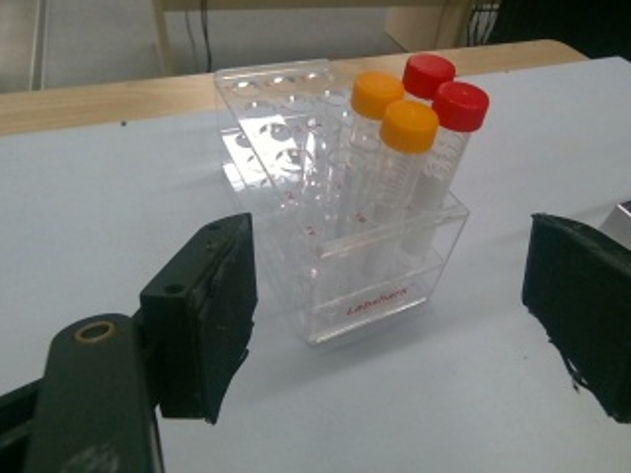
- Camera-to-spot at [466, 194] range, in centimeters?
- Approximately 31.5 centimeters.
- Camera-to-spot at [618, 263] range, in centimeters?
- Approximately 7.1 centimeters.
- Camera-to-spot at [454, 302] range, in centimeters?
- Approximately 24.7 centimeters.
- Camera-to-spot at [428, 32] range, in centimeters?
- Approximately 181.7 centimeters.
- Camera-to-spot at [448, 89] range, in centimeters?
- Approximately 15.9 centimeters.
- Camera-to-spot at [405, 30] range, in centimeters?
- Approximately 205.3 centimeters.
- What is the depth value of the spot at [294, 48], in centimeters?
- Approximately 203.7 centimeters.
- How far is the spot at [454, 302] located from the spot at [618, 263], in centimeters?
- Approximately 18.1 centimeters.
